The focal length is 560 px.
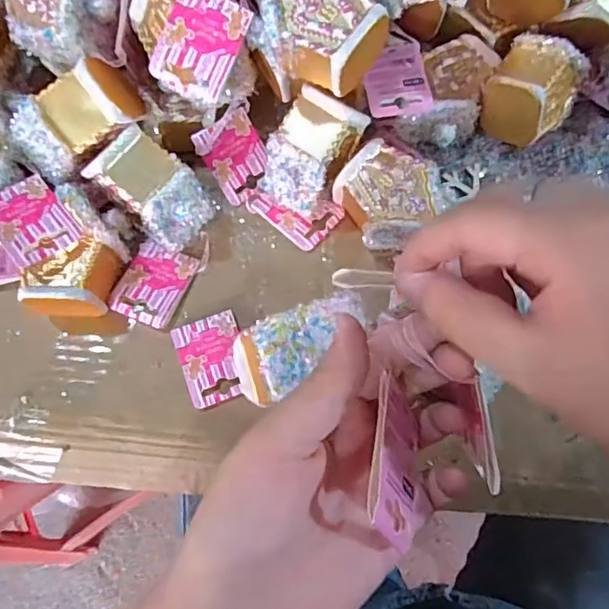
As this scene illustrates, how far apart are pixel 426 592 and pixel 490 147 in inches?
13.94

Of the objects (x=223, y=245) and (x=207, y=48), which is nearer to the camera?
(x=207, y=48)

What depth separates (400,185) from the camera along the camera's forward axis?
15.28 inches

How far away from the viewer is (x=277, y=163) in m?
0.391

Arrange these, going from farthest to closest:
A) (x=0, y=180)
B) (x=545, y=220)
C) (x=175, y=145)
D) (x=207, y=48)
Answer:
(x=175, y=145), (x=0, y=180), (x=207, y=48), (x=545, y=220)

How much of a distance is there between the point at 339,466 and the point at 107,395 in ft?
0.743

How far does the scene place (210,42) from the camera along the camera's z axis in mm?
339

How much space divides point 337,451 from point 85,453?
0.774 feet

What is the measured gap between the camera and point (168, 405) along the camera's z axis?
0.389 m

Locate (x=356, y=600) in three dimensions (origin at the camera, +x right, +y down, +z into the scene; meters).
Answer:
(0.020, 0.116, 0.219)

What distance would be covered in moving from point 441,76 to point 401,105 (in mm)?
44

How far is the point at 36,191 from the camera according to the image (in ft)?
1.251

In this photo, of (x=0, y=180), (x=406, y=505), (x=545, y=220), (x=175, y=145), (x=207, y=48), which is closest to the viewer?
(x=545, y=220)

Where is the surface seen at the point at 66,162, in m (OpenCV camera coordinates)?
(-0.158, -0.095, 0.376)

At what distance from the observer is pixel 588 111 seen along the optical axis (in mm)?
449

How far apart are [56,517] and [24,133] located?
0.810 metres

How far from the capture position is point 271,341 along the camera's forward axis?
281 millimetres

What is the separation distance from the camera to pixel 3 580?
3.315ft

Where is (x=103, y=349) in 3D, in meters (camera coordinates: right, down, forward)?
(-0.142, 0.032, 0.398)

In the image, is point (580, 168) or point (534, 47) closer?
point (534, 47)

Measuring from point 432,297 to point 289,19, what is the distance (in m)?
0.212

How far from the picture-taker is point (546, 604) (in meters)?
0.461
